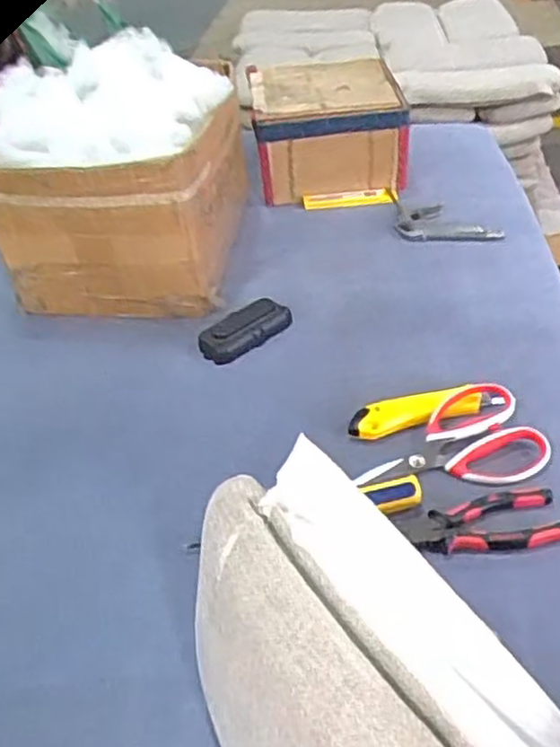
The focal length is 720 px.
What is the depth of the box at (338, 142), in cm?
108.0
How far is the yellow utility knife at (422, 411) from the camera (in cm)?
69.6
